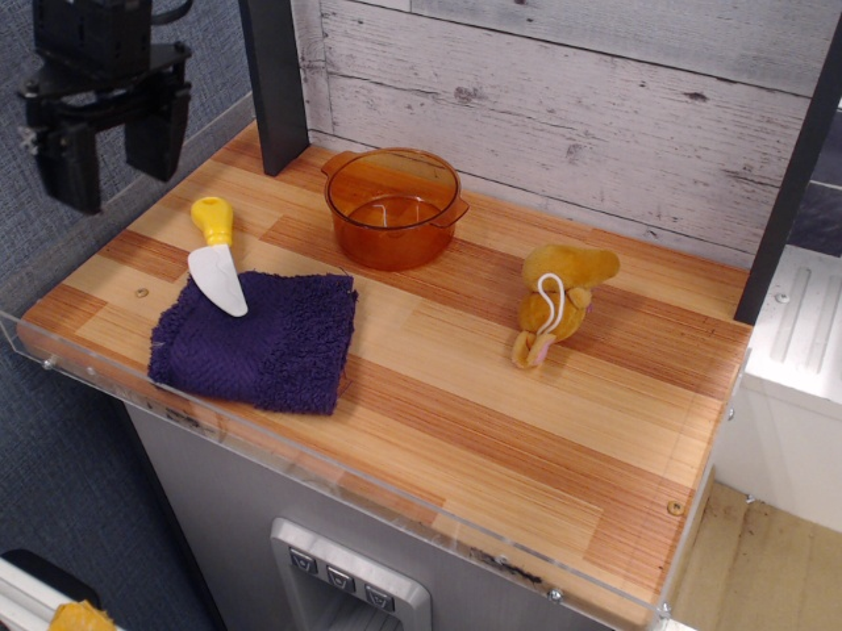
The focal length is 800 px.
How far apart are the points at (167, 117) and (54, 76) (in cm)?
6.3
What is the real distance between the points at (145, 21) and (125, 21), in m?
0.01
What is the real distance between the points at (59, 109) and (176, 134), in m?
0.07
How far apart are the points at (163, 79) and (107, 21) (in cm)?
5.7
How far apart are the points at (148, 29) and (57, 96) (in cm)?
5.3
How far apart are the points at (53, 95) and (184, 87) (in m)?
0.08
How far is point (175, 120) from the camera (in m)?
0.41
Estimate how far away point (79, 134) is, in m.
0.35
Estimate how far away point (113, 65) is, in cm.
35.7
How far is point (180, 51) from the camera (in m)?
0.40
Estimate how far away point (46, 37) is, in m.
0.36
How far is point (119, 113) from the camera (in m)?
0.38
